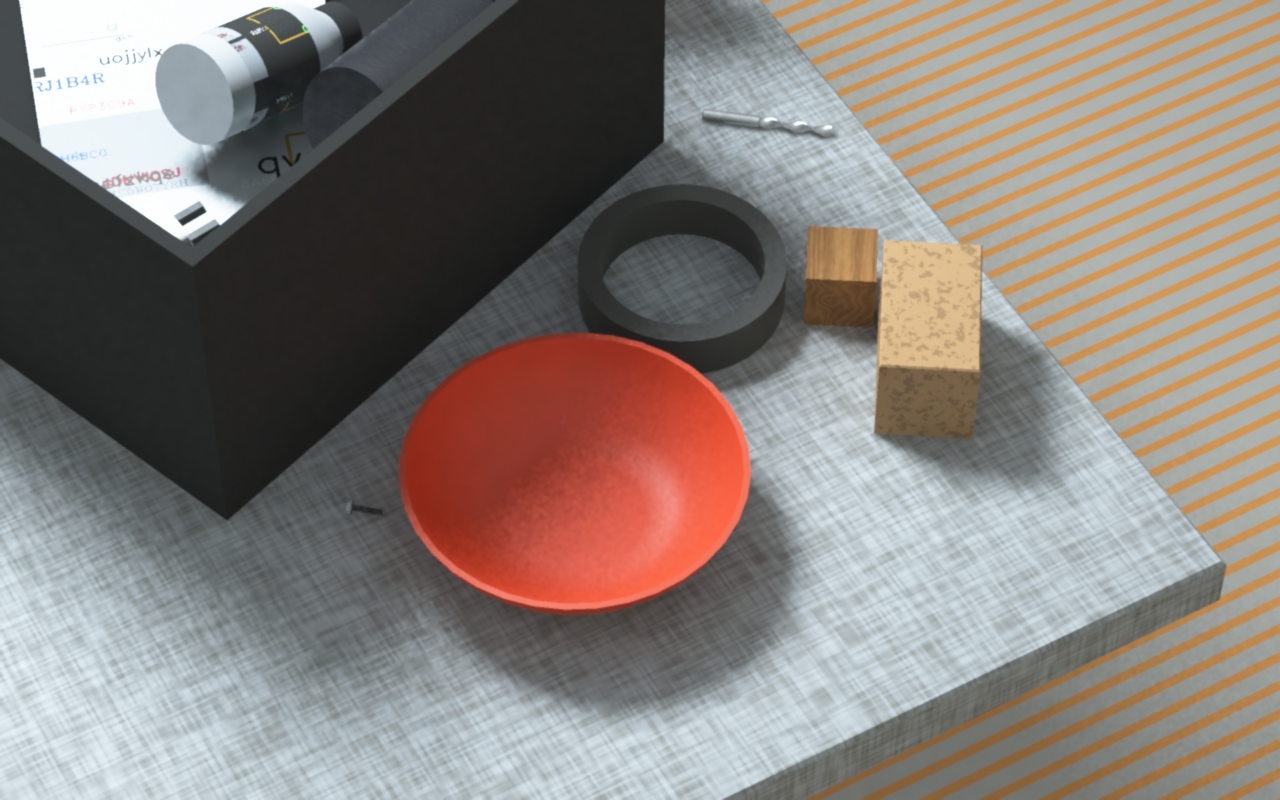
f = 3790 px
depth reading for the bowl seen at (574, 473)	1.7 m
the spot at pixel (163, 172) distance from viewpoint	1.8 m
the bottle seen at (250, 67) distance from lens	1.7 m
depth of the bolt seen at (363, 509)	1.7 m
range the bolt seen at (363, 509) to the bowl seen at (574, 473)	0.1 m
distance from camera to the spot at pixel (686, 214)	1.8 m
